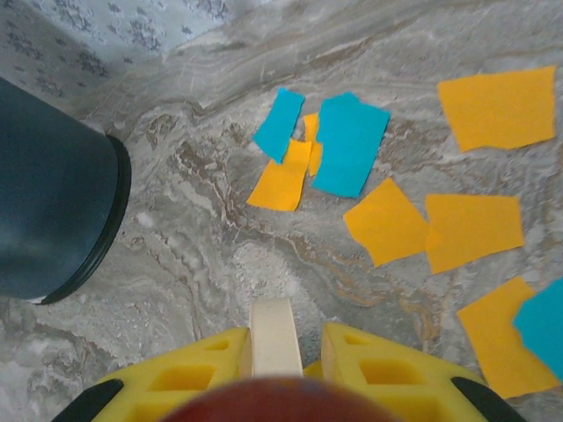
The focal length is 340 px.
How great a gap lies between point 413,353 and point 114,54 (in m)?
0.556

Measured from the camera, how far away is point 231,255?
29.5 centimetres

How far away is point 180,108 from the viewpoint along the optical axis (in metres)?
0.412

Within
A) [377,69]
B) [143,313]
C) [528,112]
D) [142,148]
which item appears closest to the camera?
[528,112]

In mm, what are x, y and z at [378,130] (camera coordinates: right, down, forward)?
(74, -63, 265)

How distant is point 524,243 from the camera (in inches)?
7.62

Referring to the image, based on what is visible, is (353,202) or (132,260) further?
(132,260)

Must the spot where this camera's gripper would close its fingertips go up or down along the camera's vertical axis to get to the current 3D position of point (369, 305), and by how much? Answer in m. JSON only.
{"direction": "down", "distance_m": 0.026}

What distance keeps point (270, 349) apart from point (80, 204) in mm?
341

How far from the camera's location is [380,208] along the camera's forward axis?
0.243 metres

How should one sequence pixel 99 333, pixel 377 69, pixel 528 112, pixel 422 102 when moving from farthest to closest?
pixel 99 333 > pixel 377 69 > pixel 422 102 > pixel 528 112

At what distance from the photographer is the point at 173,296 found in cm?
31.3

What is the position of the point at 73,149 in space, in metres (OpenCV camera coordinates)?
(-0.223, -0.066, 0.364)

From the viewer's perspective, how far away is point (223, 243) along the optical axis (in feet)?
1.001

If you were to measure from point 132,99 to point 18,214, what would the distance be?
0.230 m

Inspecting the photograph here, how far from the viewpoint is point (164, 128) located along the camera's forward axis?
414 millimetres

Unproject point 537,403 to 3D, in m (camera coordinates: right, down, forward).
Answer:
(0.126, 0.095, 0.168)

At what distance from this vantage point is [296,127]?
30.9 cm

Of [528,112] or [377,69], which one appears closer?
[528,112]

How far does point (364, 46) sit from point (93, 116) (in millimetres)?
422

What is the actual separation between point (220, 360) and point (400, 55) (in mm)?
284

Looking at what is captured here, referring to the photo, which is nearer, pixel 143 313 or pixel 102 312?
pixel 143 313

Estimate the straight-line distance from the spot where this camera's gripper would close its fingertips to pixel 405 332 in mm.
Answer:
142

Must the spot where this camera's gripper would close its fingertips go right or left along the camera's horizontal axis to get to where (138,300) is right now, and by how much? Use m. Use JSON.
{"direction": "left", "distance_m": 0.142}

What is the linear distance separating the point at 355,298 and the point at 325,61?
218 millimetres

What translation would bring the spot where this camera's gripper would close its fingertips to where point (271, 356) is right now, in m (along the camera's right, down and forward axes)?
(-0.004, 0.005, 0.001)

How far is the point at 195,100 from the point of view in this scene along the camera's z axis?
15.81 inches
